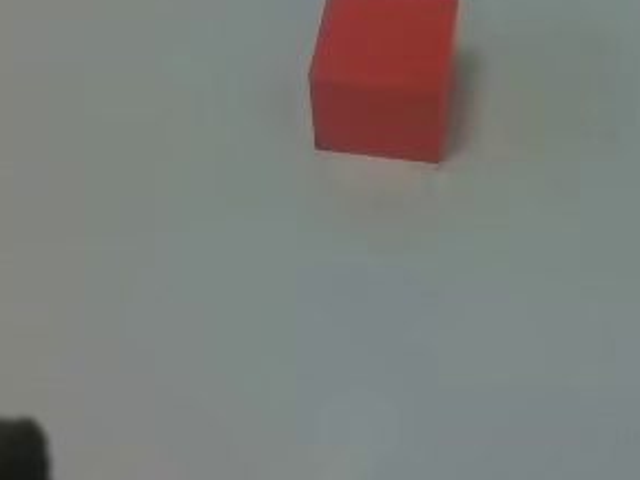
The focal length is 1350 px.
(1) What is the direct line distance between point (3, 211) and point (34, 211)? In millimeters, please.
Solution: Around 9 mm.
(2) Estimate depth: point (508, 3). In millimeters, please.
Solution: Estimated at 452 mm.
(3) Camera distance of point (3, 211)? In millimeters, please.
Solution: The depth is 415 mm.
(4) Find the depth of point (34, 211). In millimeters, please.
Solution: Roughly 414 mm from the viewpoint.
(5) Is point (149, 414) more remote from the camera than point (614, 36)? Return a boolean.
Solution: False
